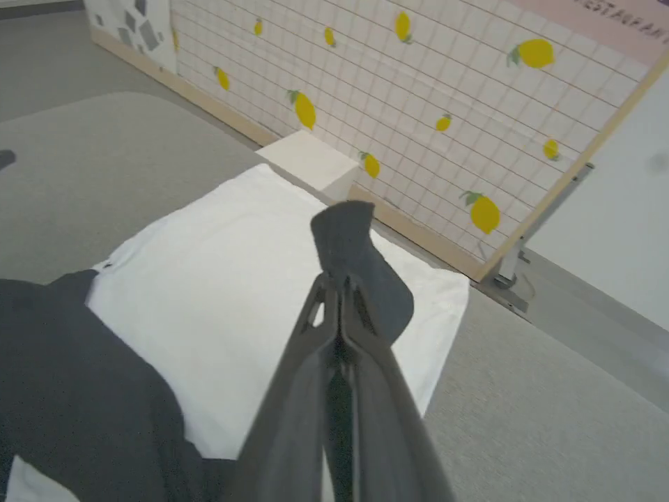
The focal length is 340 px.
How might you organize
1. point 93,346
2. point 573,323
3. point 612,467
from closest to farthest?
1. point 93,346
2. point 612,467
3. point 573,323

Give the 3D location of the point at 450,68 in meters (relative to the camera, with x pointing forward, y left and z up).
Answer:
(0.757, -0.256, 0.401)

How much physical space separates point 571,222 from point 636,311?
12.66 inches

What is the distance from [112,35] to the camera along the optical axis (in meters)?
1.330

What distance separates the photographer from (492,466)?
30.6 centimetres

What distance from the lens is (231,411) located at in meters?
0.283

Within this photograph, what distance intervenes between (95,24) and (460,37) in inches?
58.52

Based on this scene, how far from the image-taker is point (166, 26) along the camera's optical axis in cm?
114.3

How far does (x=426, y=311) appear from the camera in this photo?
1.339ft

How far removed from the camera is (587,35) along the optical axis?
0.611 meters

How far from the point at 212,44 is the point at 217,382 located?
44.90 inches

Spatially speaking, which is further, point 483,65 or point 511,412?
point 483,65

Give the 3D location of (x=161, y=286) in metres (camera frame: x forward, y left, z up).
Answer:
(0.338, 0.173, -0.036)

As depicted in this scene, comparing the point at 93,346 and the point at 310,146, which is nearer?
the point at 93,346

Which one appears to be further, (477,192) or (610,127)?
(477,192)

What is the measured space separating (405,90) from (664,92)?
1.753 ft

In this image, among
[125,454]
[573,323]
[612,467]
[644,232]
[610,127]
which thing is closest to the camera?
[125,454]

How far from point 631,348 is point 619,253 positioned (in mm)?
304

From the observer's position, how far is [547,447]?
13.12 inches

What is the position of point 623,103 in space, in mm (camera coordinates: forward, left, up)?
(632, -536, 274)

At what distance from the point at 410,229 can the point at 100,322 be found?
2.855ft

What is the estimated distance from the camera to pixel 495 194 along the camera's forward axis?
848 millimetres

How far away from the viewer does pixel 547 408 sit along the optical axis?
366 mm
